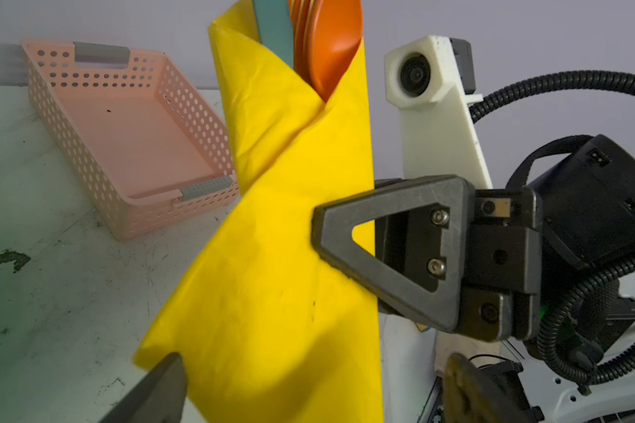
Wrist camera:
Is the end effector offset to the right relative to the half-rolled yellow paper napkin seen at (271, 325)? Answer yes or no. Yes.
Considering the location of the orange spoon seen at (335, 21), what displacement along the camera's left/right, up/down and forward/back would the half-rolled yellow paper napkin seen at (271, 325) need to reach it? [cm] Round it. Right: 2 cm, up: 10 cm, forward: 3 cm.
